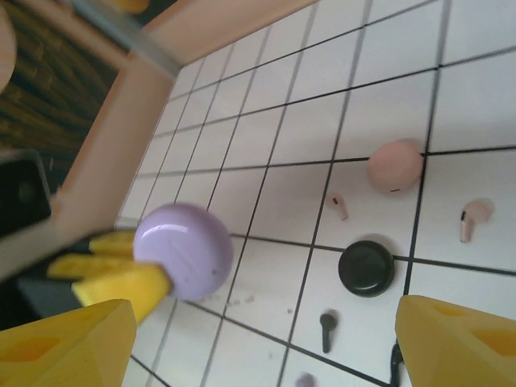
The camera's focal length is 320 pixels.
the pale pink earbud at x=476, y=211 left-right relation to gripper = right
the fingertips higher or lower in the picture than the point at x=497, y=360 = higher
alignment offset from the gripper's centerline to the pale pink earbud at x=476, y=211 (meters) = right 0.17; down 0.05
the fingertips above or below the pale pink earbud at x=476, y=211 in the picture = below
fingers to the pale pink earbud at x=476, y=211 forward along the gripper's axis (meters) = 0.14
